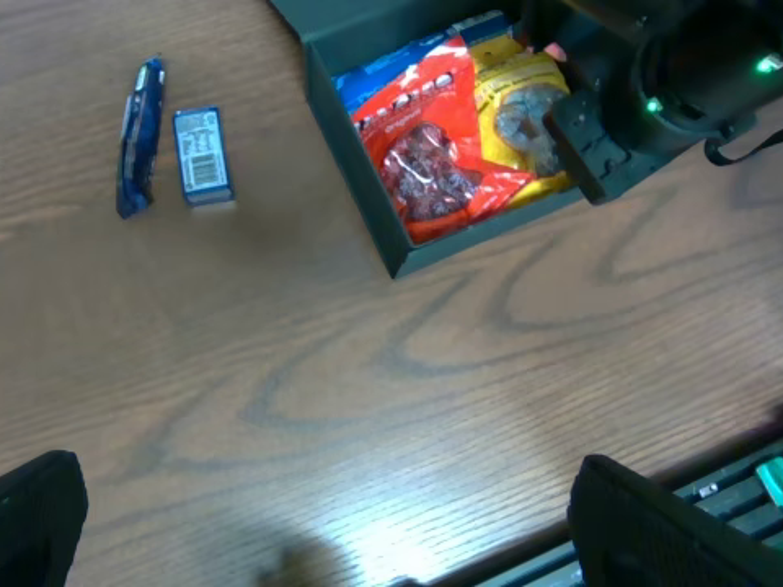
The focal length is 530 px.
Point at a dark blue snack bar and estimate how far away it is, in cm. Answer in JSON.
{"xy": [142, 119], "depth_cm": 43.9}
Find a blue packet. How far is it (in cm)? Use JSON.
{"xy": [367, 79], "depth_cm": 43.0}
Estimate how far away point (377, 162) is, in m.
0.415
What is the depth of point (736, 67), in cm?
21.1
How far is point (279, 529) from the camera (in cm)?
39.6
